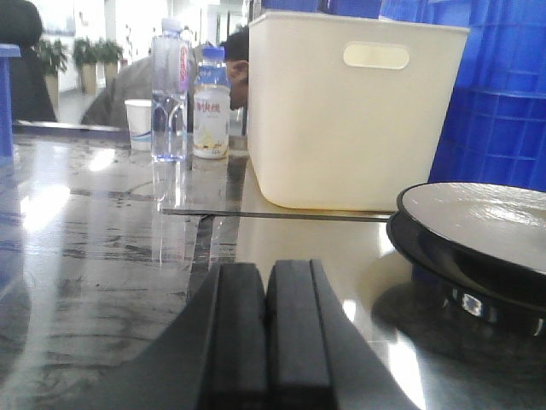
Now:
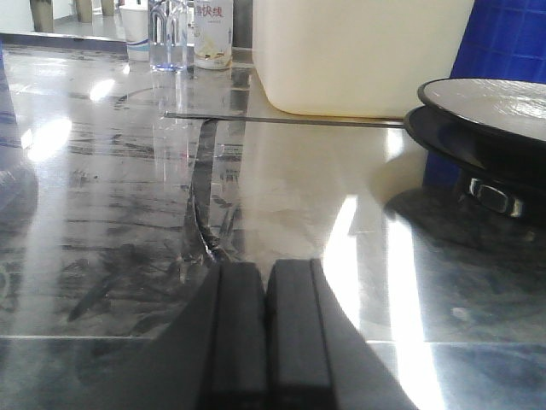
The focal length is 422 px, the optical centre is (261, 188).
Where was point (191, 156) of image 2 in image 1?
[188, 258]
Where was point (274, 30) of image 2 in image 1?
[266, 133]
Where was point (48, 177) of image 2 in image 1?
[51, 285]
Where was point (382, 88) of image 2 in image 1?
[367, 185]
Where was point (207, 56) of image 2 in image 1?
[206, 147]
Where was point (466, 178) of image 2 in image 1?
[447, 282]
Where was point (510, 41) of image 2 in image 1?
[483, 141]
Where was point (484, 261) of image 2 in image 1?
[465, 374]
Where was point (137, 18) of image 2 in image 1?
[142, 113]
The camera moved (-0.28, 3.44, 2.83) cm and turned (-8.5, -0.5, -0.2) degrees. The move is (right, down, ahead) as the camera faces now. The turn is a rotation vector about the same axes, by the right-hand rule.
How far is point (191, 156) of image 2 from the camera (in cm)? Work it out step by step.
Same point in image 1: (188, 258)
Lens distortion: small
With the camera's turn undone = (188, 258) rotated by (8.5, 0.5, 0.2) degrees = (193, 194)
Disparity in y = 194 - 156 = 38 px
Pixels from centre = 194 - 188 = 6 px
Depth = (focal length * move down - pixels from centre * move ahead) / disparity = (422 * 3.44 - 6 * 2.83) / 38 = (1451.68 - 16.98) / 38 = 1434.7 / 38 = 37.8 cm
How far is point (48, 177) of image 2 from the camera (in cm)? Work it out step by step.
Same point in image 1: (51, 285)
Lens distortion: small
With the camera's turn undone = (51, 285) rotated by (8.5, 0.5, 0.2) degrees = (60, 220)
Disparity in y = 220 - 177 = 43 px
Pixels from centre = 220 - 188 = 32 px
Depth = (focal length * move down - pixels from centre * move ahead) / disparity = (422 * 3.44 - 32 * 2.83) / 43 = (1451.68 - 90.56) / 43 = 1361.12 / 43 = 31.7 cm
